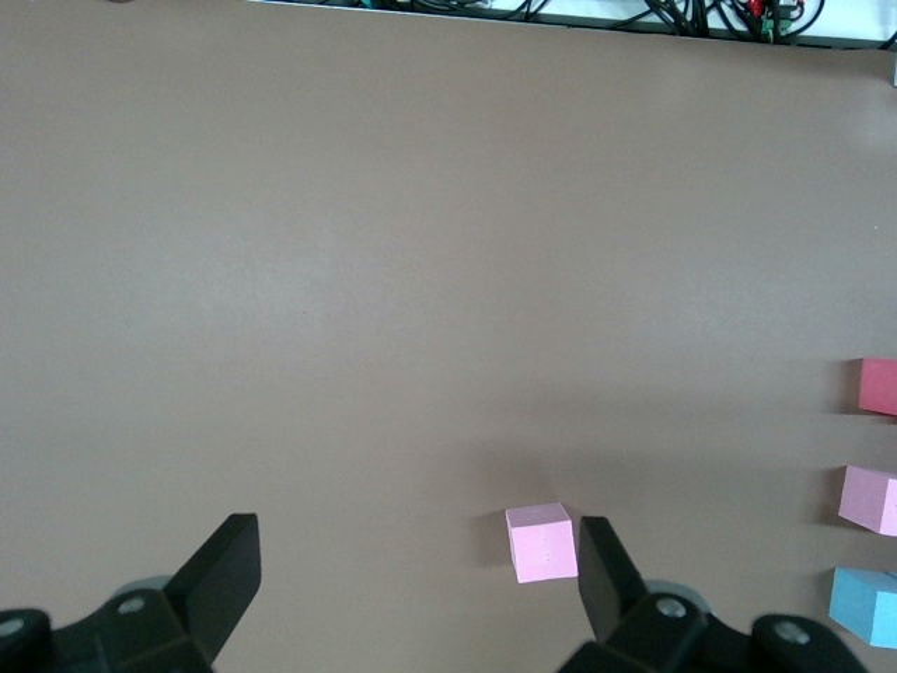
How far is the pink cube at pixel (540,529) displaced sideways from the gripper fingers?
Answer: 10.0 centimetres right
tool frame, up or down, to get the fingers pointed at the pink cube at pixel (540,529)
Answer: down
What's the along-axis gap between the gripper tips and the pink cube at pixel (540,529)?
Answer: about 38.3 centimetres
